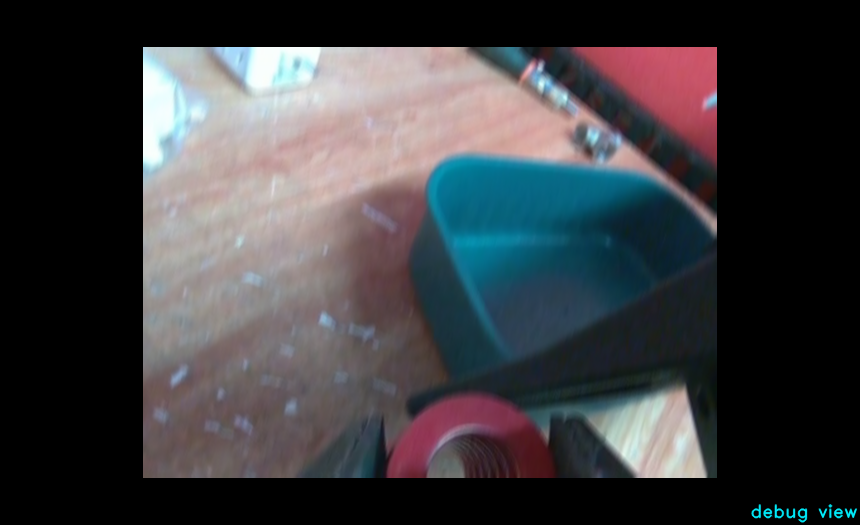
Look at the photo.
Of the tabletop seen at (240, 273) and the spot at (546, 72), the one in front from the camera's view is the tabletop seen at (240, 273).
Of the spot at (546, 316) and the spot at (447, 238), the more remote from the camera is the spot at (546, 316).
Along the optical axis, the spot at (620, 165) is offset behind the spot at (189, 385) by 0.31 metres.
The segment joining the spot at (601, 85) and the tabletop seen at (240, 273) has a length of 0.53 metres.
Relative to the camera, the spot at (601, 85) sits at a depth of 0.62 metres.
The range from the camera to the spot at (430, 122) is 0.43 metres.
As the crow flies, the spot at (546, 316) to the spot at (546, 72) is 0.45 metres.
